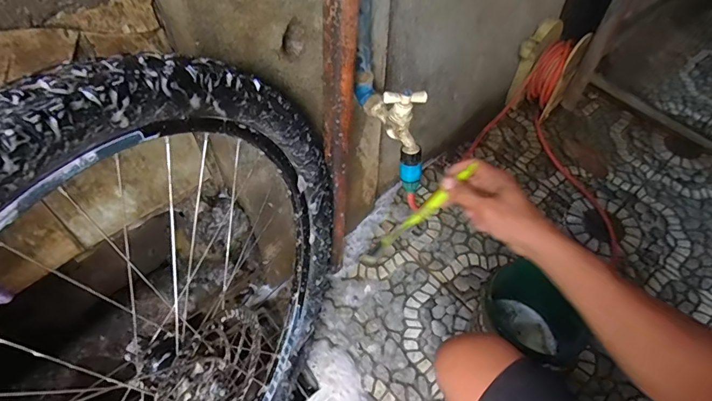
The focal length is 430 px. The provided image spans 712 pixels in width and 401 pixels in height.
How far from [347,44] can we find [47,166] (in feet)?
1.078

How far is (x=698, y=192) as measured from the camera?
1.055 metres

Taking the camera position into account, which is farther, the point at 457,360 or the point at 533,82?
the point at 533,82

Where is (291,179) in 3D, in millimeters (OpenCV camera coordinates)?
(-92, -30, 611)

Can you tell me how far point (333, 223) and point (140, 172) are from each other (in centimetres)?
31.1

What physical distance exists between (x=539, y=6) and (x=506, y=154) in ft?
1.215

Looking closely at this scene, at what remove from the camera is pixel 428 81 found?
92.4cm

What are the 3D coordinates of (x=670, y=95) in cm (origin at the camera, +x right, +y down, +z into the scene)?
(93.1, -31.0, 127.0)

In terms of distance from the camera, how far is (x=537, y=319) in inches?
32.57

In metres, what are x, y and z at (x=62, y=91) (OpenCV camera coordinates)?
(-0.191, -0.071, 0.279)

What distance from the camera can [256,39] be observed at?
1.626ft

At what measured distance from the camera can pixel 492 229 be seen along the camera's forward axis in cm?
51.2

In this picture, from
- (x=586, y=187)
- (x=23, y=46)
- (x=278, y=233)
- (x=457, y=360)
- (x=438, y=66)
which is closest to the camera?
(x=23, y=46)

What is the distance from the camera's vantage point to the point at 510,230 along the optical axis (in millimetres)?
496

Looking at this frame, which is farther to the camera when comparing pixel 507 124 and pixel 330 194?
pixel 507 124

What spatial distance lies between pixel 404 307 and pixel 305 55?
0.552 meters

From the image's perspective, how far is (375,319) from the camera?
0.871 m

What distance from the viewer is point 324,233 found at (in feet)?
2.349

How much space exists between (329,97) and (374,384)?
534mm

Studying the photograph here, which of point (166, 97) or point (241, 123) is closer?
point (166, 97)

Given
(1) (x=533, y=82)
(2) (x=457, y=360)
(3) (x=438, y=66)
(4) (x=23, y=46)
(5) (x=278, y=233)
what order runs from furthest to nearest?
(1) (x=533, y=82)
(3) (x=438, y=66)
(5) (x=278, y=233)
(2) (x=457, y=360)
(4) (x=23, y=46)

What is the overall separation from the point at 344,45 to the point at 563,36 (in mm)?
886

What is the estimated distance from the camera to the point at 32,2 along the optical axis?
0.402 meters
